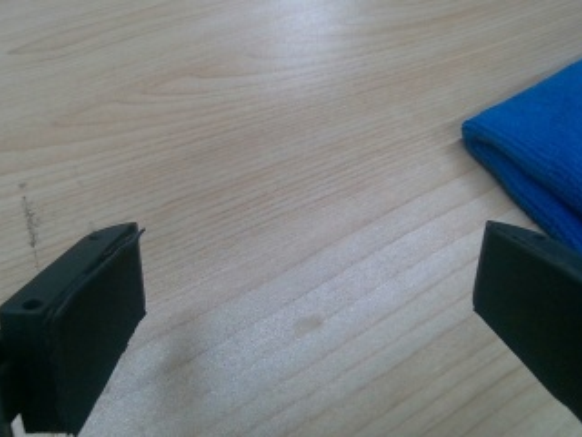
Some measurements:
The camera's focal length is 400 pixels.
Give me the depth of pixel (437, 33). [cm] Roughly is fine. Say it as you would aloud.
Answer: twenty-one centimetres
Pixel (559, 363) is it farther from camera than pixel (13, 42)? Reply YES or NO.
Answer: NO
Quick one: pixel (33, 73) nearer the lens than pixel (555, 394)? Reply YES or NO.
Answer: NO
